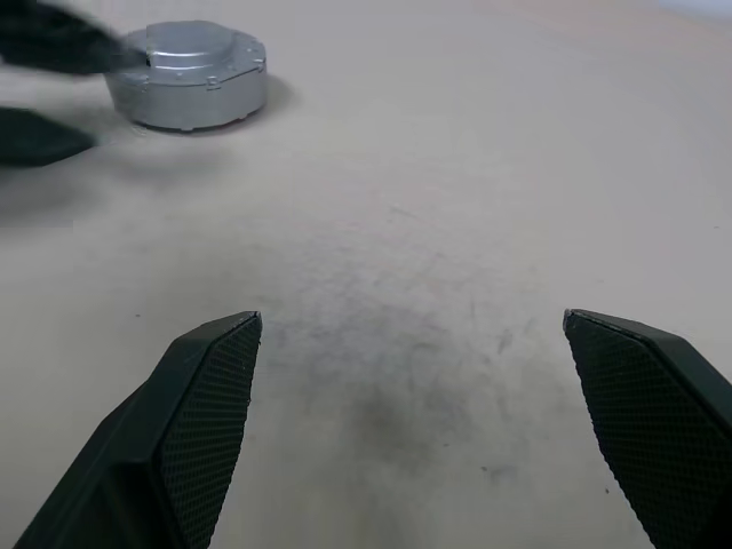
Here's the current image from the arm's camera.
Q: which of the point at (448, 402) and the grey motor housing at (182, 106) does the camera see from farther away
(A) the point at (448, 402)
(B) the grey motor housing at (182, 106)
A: B
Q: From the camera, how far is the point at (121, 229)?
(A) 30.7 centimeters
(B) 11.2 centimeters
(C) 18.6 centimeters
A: C
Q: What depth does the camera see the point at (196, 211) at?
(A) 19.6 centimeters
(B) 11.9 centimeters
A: A
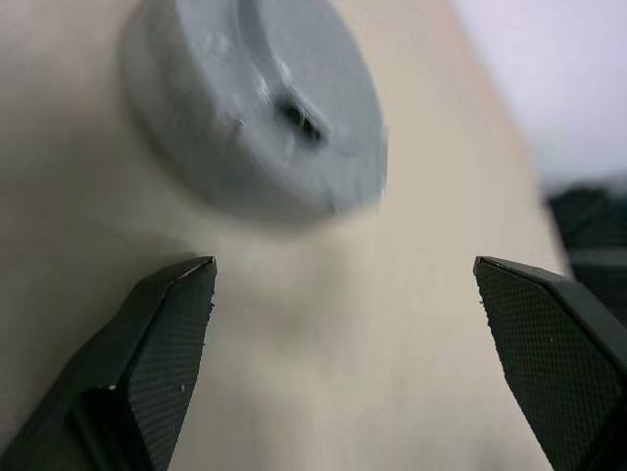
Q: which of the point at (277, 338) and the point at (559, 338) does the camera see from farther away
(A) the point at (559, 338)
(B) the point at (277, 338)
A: B
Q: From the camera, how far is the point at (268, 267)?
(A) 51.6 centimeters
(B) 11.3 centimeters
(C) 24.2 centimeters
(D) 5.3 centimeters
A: B
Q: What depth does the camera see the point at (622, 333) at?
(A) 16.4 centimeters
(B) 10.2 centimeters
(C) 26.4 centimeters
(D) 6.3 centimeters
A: D
